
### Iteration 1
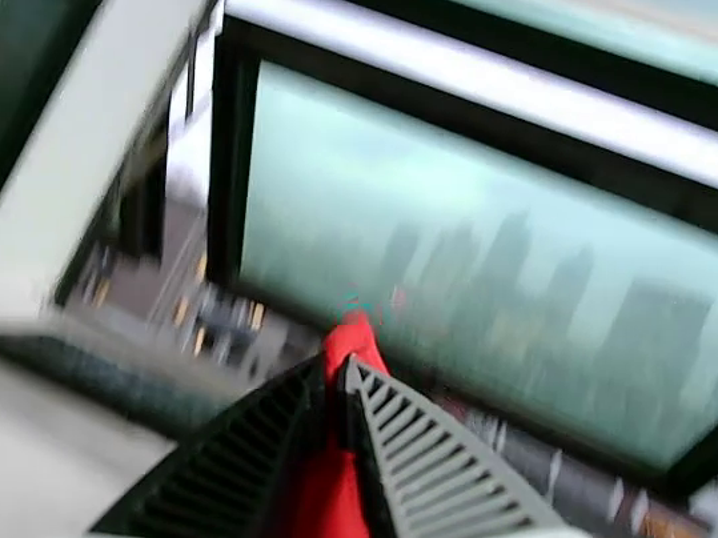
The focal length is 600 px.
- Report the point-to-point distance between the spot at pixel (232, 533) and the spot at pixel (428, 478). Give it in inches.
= 1.2
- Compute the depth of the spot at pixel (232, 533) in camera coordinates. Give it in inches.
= 3.3
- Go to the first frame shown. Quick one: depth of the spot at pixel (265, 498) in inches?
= 3.6

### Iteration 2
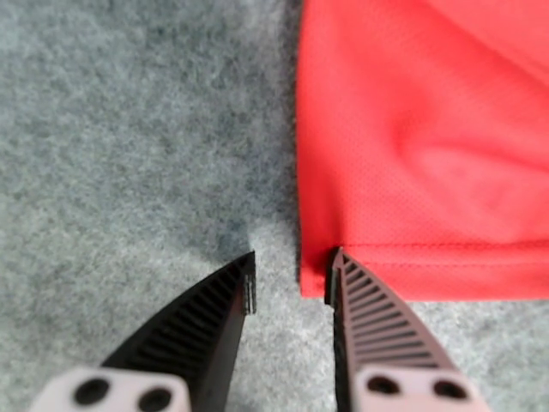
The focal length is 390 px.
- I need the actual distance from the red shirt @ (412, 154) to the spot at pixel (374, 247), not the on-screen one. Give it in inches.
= 1.2
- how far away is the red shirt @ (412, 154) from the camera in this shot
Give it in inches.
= 4.5
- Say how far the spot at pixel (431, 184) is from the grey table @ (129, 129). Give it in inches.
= 3.6
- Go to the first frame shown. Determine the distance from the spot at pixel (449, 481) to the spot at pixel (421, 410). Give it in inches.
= 0.8
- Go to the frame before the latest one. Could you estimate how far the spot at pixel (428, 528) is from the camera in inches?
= 3.3
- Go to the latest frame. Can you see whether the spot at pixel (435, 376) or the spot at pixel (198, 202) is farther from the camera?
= spot at pixel (198, 202)
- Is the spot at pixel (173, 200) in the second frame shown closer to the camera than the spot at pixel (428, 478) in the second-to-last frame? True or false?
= False
